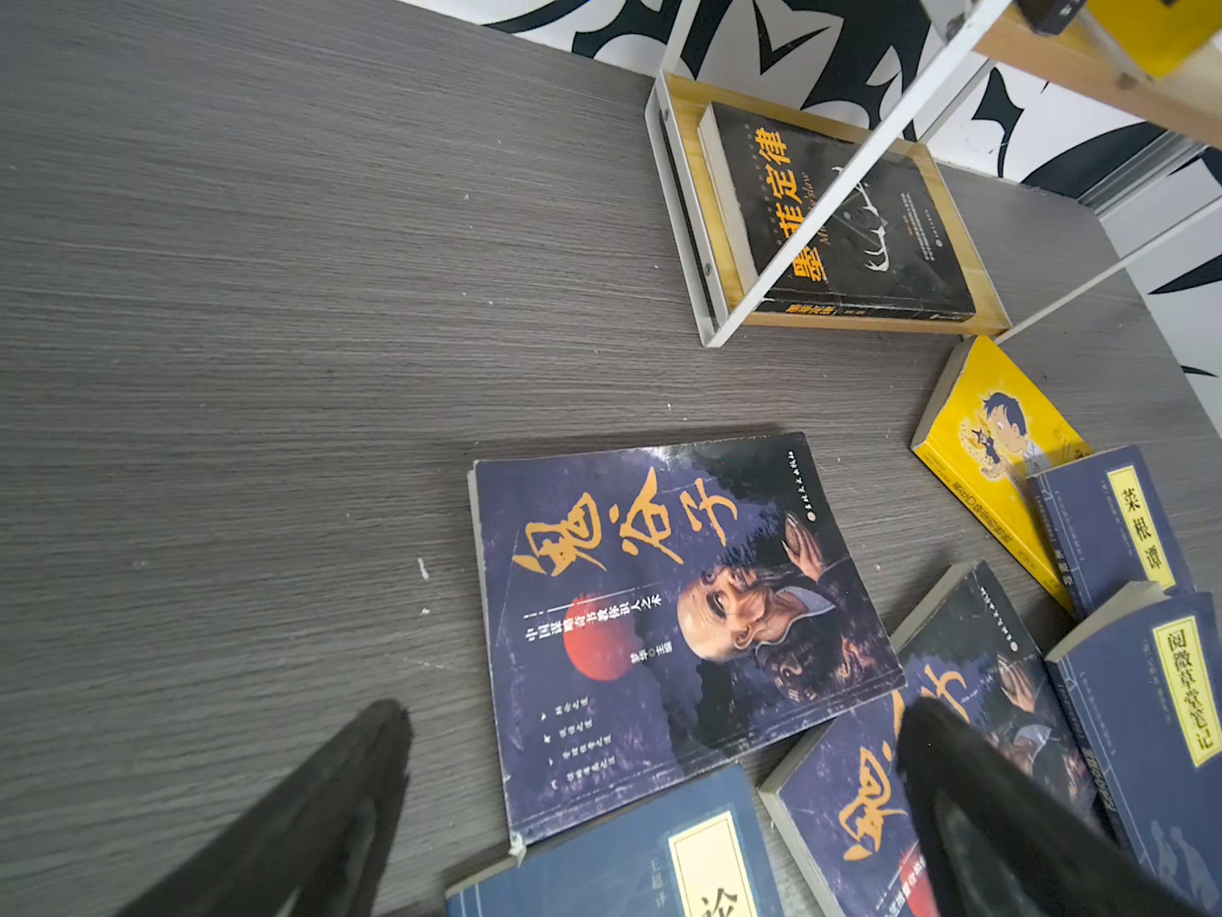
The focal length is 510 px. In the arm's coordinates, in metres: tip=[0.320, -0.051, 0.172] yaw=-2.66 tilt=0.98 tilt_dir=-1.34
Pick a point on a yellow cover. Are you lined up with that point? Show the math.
Yellow cover: pixel (991, 434)
Spot straight below the gripper: (524, 724)
Offset right in the image ≈ 0.345 m
Offset up in the image ≈ 0.189 m
Image right, in the arm's axes = (cos(yaw), sin(yaw)) = (cos(-2.66), sin(-2.66)) = (-0.886, -0.463)
Image up, in the arm's axes = (-sin(yaw), cos(yaw)) = (0.463, -0.886)
Move = offset right * image right + offset up * image up = 0.345 * (-0.886, -0.463) + 0.189 * (0.463, -0.886) = (-0.218, -0.327) m
Target = tip + move = (0.320, -0.051) + (-0.218, -0.327) = (0.102, -0.378) m
Distance to move = sqrt((-0.218)^2 + (-0.327)^2) = 0.393 m
Lined up (within 0.02 m)? 0.393 >= 0.02, so no
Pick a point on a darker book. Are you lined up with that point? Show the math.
Darker book: pixel (879, 265)
Spot straight below the gripper: (524, 724)
Offset right in the image ≈ 0.217 m
Offset up in the image ≈ 0.275 m
Image right, in the arm's axes = (cos(yaw), sin(yaw)) = (cos(-2.66), sin(-2.66)) = (-0.886, -0.463)
Image up, in the arm's axes = (-sin(yaw), cos(yaw)) = (0.463, -0.886)
Move = offset right * image right + offset up * image up = 0.217 * (-0.886, -0.463) + 0.275 * (0.463, -0.886) = (-0.065, -0.344) m
Target = tip + move = (0.320, -0.051) + (-0.065, -0.344) = (0.255, -0.395) m
Distance to move = sqrt((-0.065)^2 + (-0.344)^2) = 0.350 m
Lined up (within 0.02 m)? 0.350 >= 0.02, so no
